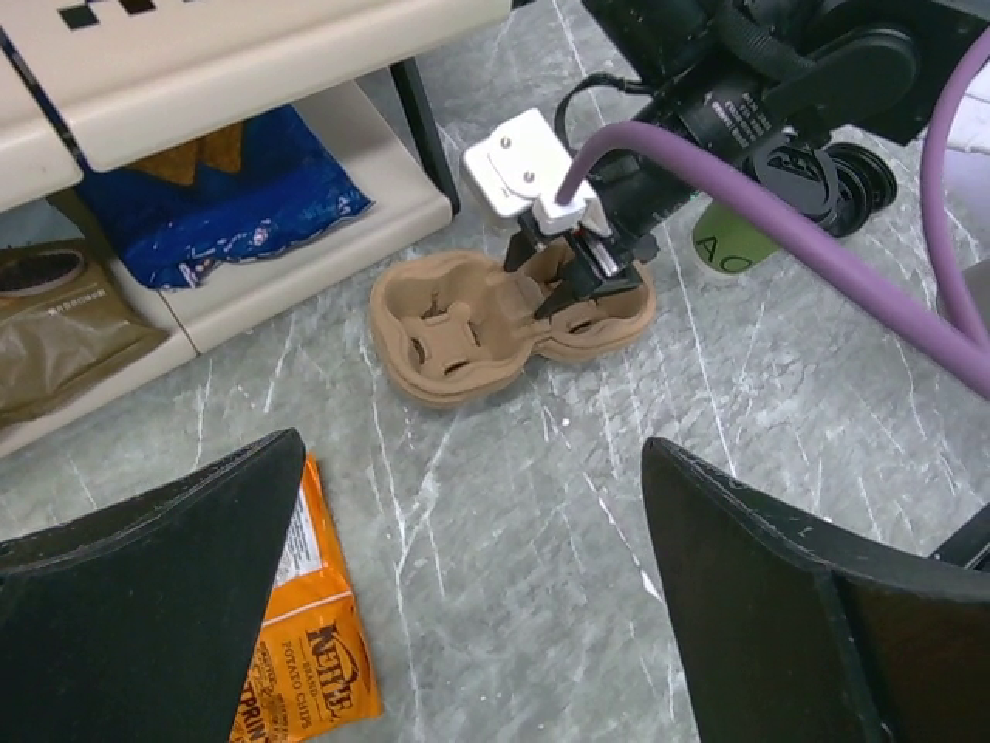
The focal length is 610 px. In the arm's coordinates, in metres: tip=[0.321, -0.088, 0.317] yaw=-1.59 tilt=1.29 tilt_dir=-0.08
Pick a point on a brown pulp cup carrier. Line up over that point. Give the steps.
Brown pulp cup carrier: pixel (455, 332)
Going straight down, the gripper lands at: (392, 568)
Gap right in the picture ≈ 0.032 m
Gap up in the picture ≈ 0.174 m
Picture right, in the arm's axes = (cos(yaw), sin(yaw)) = (cos(-1.59), sin(-1.59)) = (-0.019, -1.000)
Picture up, in the arm's axes = (-sin(yaw), cos(yaw)) = (1.000, -0.019)
Move = gap right × picture right + gap up × picture up = 0.032 × (-0.019, -1.000) + 0.174 × (1.000, -0.019) = (0.173, -0.035) m
New position = tip + move = (0.321, -0.088) + (0.173, -0.035) = (0.494, -0.123) m
Distance to move = √(0.173² + (-0.035)²) = 0.177 m
Lined up to begin with (within 0.02 m)? 0.177 ≥ 0.02, so no
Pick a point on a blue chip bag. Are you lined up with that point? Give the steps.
Blue chip bag: pixel (170, 231)
Going straight down, the gripper lands at: (392, 568)
Gap right in the picture ≈ -0.169 m
Gap up in the picture ≈ 0.201 m
Picture right, in the arm's axes = (cos(yaw), sin(yaw)) = (cos(-1.59), sin(-1.59)) = (-0.019, -1.000)
Picture up, in the arm's axes = (-sin(yaw), cos(yaw)) = (1.000, -0.019)
Move = gap right × picture right + gap up × picture up = -0.169 × (-0.019, -1.000) + 0.201 × (1.000, -0.019) = (0.204, 0.165) m
New position = tip + move = (0.321, -0.088) + (0.204, 0.165) = (0.525, 0.077) m
Distance to move = √(0.204² + 0.165²) = 0.262 m
Lined up (within 0.02 m)? 0.262 ≥ 0.02, so no
